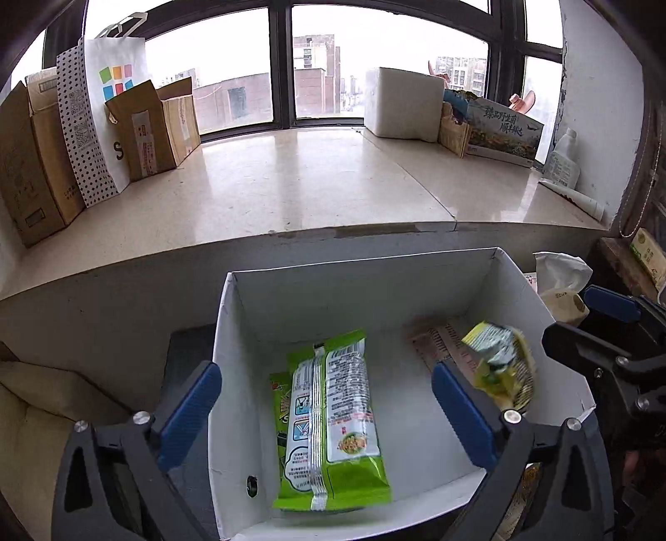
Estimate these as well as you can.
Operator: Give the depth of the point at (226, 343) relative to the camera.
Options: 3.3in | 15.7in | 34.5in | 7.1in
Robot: 7.1in
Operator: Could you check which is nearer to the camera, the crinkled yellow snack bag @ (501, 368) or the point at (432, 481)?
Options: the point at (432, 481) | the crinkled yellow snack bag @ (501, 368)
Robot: the crinkled yellow snack bag @ (501, 368)
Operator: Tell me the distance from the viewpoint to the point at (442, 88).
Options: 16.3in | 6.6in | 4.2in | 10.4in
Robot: 16.3in
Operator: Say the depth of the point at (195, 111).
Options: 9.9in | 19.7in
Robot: 19.7in
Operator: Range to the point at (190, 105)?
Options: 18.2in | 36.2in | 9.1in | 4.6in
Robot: 18.2in
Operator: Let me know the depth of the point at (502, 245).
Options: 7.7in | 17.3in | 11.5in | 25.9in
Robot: 11.5in
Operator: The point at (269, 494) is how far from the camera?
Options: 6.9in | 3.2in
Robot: 6.9in
